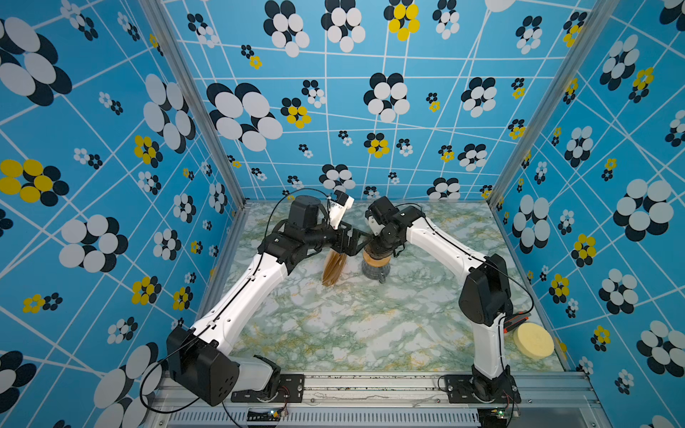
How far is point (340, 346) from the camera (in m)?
0.832
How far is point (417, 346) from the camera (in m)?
0.830
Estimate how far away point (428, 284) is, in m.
0.965
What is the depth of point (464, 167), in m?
1.123
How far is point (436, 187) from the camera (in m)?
1.217
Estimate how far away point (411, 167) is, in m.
1.133
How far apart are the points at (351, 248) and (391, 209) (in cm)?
17.3
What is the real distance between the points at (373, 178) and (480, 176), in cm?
47.5
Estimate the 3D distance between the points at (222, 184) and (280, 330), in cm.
65.2
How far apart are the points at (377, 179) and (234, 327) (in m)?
0.898
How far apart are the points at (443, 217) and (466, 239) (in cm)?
14.0
